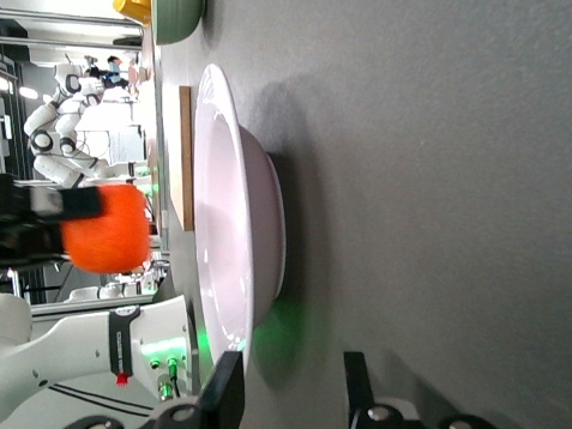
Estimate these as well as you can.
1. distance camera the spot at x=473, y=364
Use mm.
124 mm
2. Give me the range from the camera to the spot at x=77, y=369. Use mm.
810 mm
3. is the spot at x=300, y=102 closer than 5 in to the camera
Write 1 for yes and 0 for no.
0
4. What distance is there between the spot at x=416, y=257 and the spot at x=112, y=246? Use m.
0.318 m
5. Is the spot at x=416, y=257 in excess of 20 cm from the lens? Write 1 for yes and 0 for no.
0
